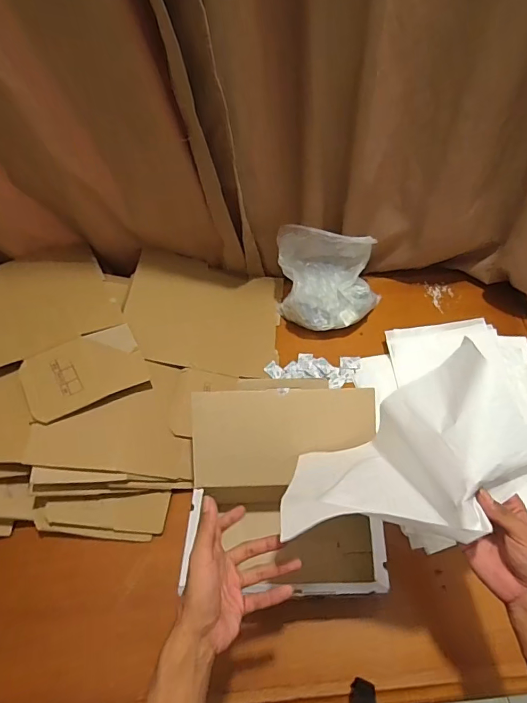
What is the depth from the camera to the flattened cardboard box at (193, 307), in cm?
87.8
